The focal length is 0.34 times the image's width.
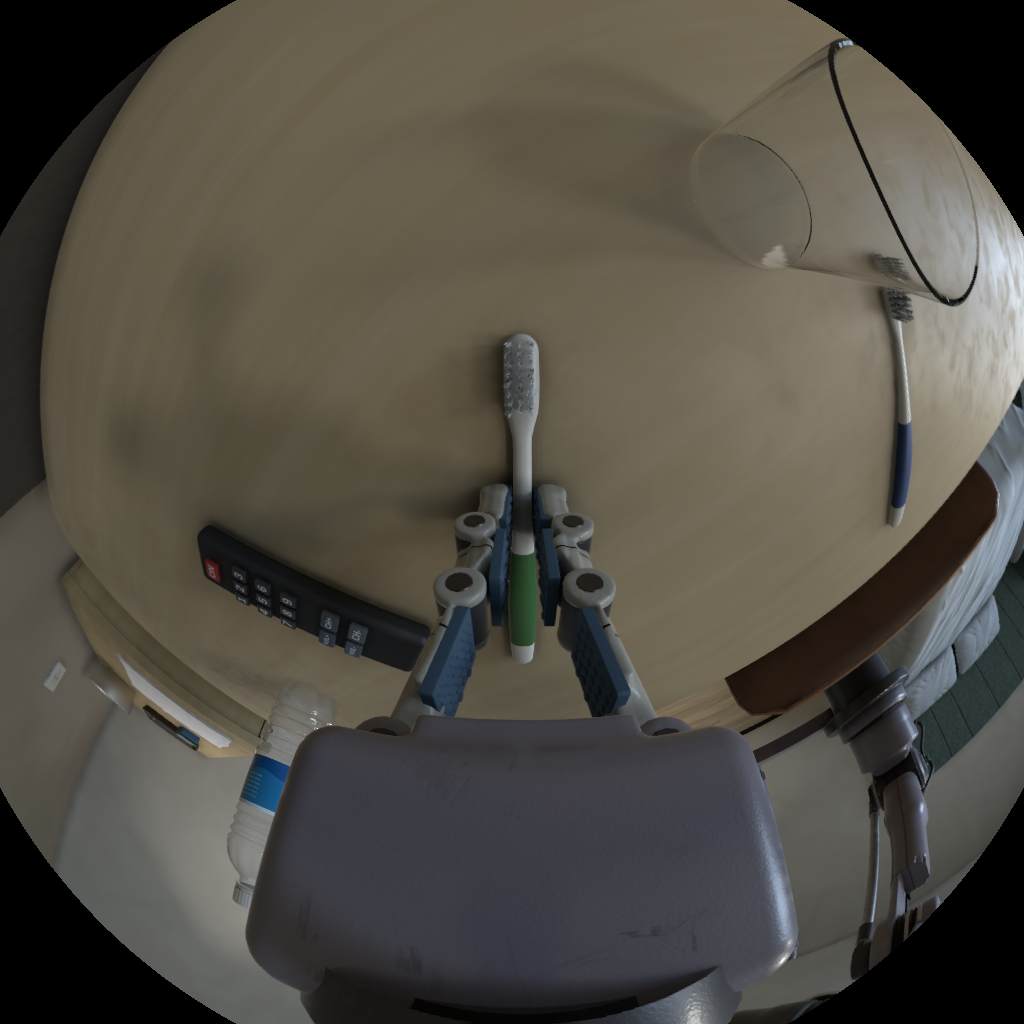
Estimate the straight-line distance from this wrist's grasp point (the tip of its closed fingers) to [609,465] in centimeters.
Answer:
4.6

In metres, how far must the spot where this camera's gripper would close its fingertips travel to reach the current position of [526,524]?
0.013

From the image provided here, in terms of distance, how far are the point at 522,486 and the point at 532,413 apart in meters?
0.034

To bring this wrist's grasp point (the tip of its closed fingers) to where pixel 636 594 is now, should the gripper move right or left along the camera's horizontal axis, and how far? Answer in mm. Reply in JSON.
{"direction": "right", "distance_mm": 66}

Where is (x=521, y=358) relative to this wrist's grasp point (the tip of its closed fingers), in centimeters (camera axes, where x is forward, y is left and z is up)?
(-2.3, 0.1, 6.2)

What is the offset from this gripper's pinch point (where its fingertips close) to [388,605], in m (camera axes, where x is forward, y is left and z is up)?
(0.055, 0.078, -0.049)

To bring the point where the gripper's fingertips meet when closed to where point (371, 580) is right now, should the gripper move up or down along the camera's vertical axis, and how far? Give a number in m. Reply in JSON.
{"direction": "down", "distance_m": 0.032}

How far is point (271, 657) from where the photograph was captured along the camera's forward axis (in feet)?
0.811

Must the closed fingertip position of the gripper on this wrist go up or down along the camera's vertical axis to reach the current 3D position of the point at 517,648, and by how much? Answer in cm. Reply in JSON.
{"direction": "down", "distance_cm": 7.5}

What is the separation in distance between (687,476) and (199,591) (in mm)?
357

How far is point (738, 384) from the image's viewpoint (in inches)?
4.76

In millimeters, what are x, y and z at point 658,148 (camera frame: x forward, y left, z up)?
(70, -54, 134)

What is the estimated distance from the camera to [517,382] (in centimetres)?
12.2

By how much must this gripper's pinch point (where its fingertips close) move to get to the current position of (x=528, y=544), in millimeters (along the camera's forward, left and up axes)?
(18, -3, -8)

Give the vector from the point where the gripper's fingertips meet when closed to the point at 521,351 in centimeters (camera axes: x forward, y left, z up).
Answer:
(-2.7, 0.1, 6.2)

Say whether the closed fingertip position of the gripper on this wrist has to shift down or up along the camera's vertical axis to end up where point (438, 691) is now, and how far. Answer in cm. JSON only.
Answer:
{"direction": "down", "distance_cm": 3.2}

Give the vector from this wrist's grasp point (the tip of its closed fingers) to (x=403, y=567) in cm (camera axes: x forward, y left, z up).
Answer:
(3.8, 6.2, -2.3)

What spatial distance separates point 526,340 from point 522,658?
17.7cm

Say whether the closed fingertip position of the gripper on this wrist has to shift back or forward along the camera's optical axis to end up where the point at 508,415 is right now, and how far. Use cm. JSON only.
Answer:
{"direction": "back", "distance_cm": 2.2}

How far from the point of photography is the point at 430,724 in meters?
0.050
